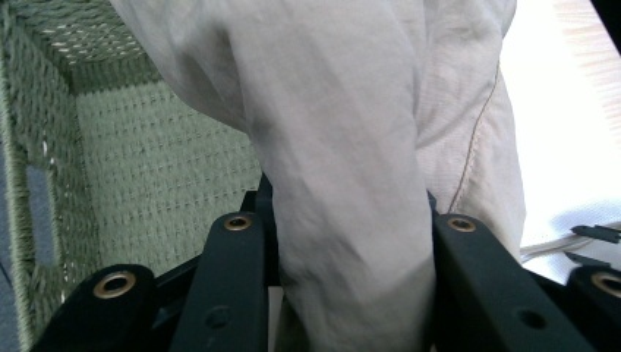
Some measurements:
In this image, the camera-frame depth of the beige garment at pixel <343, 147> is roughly 6.8 centimeters.
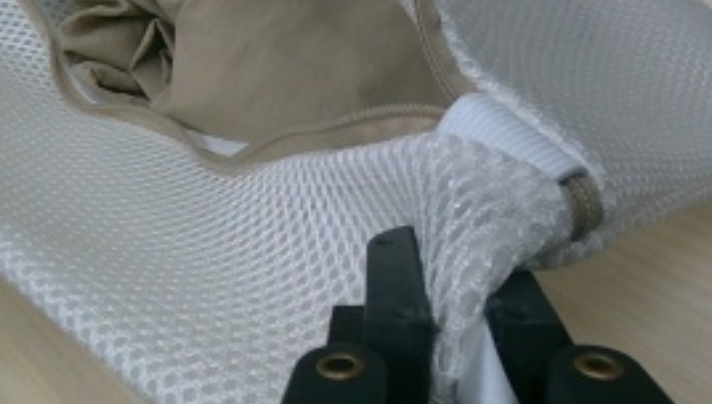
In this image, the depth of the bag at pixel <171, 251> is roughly 17.2 centimeters.
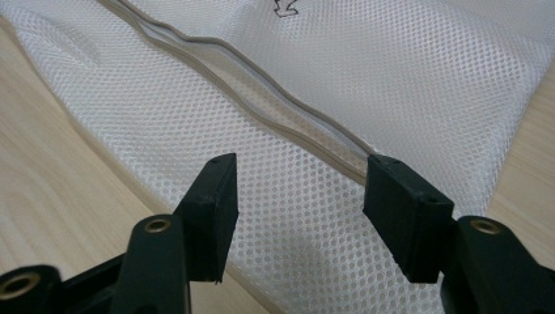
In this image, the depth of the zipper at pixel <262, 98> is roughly 17.3 centimeters.
